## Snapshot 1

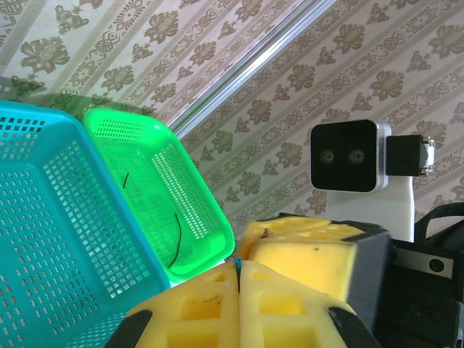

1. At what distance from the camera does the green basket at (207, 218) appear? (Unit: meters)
0.686 m
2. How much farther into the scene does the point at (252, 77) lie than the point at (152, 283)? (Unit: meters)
0.336 m
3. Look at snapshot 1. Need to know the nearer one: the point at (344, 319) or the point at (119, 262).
the point at (344, 319)
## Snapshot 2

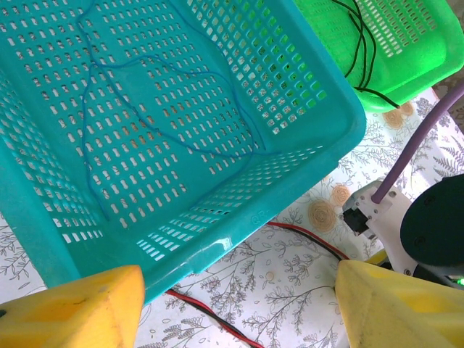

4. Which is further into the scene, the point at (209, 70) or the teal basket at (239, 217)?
the point at (209, 70)
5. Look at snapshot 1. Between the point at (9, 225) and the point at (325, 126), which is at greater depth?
the point at (9, 225)
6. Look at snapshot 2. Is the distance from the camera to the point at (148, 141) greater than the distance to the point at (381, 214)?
yep
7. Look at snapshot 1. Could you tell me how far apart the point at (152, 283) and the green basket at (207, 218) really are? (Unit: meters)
0.279 m
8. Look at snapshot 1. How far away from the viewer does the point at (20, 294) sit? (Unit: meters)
0.360 m
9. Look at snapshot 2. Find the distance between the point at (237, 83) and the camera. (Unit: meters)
0.322 m
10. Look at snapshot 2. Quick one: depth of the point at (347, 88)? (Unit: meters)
0.248 m
